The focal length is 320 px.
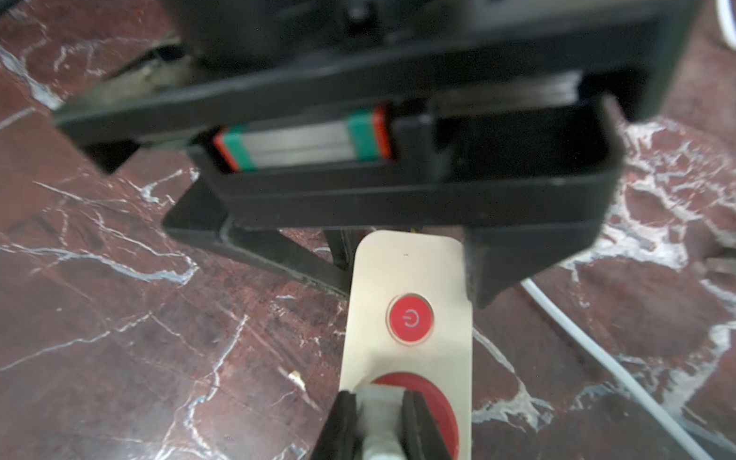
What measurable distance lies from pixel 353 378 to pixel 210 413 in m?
0.07

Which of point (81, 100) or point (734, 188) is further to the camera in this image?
point (734, 188)

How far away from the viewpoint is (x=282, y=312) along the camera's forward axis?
0.474 ft

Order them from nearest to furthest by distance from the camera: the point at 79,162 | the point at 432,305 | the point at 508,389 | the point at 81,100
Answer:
the point at 81,100
the point at 432,305
the point at 508,389
the point at 79,162

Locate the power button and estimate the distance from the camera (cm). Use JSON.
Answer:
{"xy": [410, 318], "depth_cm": 11.2}

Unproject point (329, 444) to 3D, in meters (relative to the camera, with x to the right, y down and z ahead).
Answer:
(-0.008, 0.043, 0.069)

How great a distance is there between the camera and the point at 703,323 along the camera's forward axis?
0.494 ft

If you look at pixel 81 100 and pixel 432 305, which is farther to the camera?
pixel 432 305

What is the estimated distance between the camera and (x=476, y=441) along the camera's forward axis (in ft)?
0.43

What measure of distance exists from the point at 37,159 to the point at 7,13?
0.309 ft

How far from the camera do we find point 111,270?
14.7 centimetres

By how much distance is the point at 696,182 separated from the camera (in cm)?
17.2

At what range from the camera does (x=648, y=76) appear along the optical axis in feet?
0.11

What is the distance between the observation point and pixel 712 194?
0.17m

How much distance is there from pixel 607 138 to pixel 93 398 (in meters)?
0.19

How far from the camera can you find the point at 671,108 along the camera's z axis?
0.18 m

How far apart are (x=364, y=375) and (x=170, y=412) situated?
8.5 centimetres

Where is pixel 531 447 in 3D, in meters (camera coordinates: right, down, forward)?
(0.070, 0.086, 0.133)
